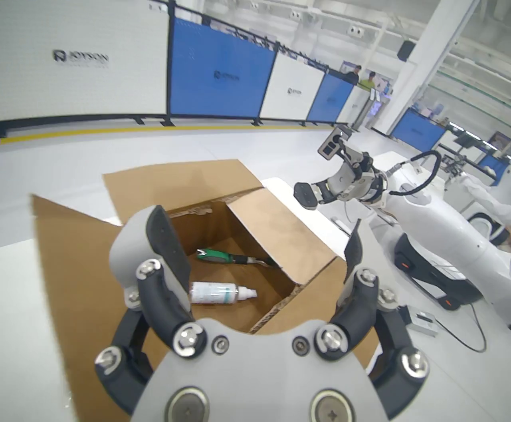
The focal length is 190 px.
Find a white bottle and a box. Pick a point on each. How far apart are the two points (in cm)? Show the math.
White bottle: pixel (203, 292), depth ≈ 36.1 cm
Box: pixel (217, 206), depth ≈ 40.5 cm
Gap across the image ≈ 16.8 cm
Depth gap = 40.5 − 36.1 = 4.4 cm
Distance = √(gap across the image² + depth gap²) = √(16.8² + 4.4²) = 17.4 cm
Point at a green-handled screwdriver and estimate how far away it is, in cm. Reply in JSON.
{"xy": [212, 255], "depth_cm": 44.1}
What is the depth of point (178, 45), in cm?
180.5
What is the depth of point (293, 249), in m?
0.362
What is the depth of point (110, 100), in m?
1.769
